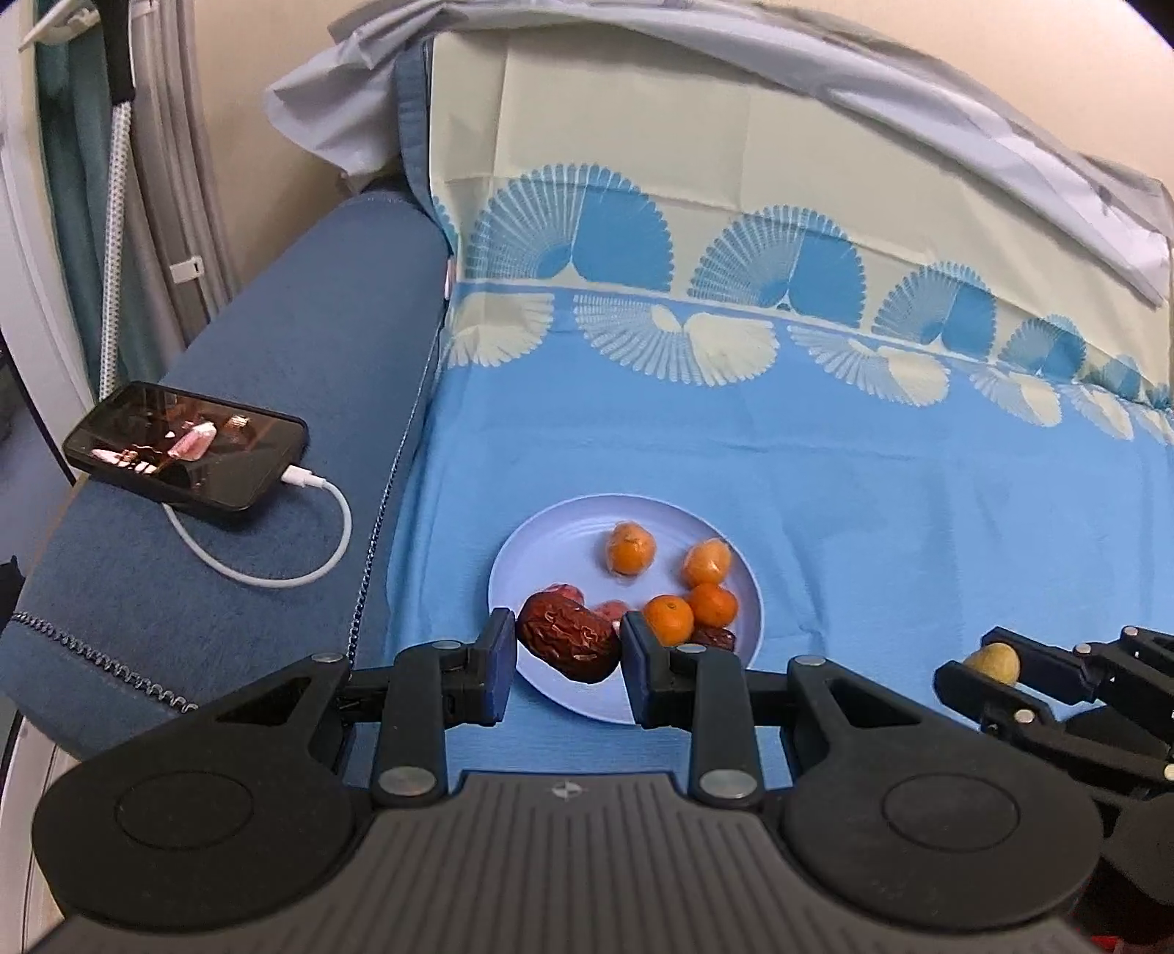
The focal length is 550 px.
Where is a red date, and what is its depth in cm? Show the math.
Location: (569, 637)
Opposite edges: (527, 600), (611, 673)
Size in the image = √((611 − 527)² + (673 − 600)²) = 111 px
Physical size ≈ 2.9 cm
Depth = focal length × physical size / size in the image = 550 × 2.9 / 111 = 14.4 cm
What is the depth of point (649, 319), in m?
0.689
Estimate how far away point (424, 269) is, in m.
0.550
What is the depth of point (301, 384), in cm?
33.4
